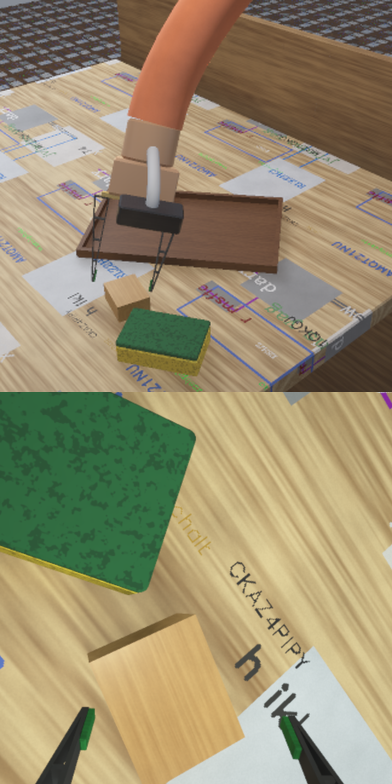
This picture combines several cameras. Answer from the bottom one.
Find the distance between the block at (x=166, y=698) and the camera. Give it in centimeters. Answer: Approximately 11.5 centimeters.
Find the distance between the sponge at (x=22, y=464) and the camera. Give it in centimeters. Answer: Approximately 9.8 centimeters.
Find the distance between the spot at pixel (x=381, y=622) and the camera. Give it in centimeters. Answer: Approximately 17.9 centimeters.
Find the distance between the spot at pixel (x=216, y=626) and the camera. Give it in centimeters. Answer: Approximately 14.9 centimeters.
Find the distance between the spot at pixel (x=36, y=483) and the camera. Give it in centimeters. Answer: Approximately 9.9 centimeters.
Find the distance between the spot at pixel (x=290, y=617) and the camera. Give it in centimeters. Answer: Approximately 16.1 centimeters.
